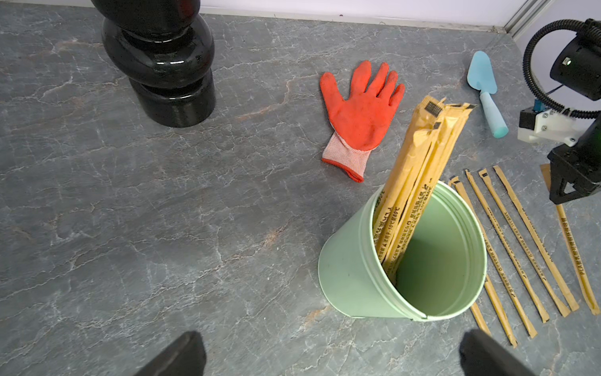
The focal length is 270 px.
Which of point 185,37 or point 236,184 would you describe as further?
point 236,184

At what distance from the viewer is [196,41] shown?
30.0 centimetres

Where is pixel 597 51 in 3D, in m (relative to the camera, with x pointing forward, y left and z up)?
(0.250, -0.310, 0.133)

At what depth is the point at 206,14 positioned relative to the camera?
0.459 m

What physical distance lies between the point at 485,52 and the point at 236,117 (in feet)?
1.921

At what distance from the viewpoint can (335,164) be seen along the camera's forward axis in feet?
1.235

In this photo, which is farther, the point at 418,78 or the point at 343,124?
the point at 418,78

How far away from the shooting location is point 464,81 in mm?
528

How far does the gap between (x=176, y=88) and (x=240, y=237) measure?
175mm

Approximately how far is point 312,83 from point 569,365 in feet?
1.791

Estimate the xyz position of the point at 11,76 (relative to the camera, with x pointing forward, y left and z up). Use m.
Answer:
(0.358, 0.338, 0.123)

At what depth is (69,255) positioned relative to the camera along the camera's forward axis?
294 mm

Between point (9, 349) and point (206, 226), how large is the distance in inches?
7.20

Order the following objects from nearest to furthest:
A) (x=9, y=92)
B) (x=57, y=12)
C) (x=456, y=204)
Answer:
(x=456, y=204)
(x=9, y=92)
(x=57, y=12)

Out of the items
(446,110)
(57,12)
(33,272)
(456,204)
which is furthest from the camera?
(57,12)

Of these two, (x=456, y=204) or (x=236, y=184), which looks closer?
(x=456, y=204)

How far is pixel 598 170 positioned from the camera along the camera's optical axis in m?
0.277

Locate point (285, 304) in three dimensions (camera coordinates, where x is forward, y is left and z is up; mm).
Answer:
(308, 15, -125)

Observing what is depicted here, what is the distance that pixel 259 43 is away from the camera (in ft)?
1.495

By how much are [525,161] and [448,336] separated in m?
0.364

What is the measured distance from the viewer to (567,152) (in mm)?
299

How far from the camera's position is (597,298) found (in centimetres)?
38.7

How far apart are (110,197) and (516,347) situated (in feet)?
1.776
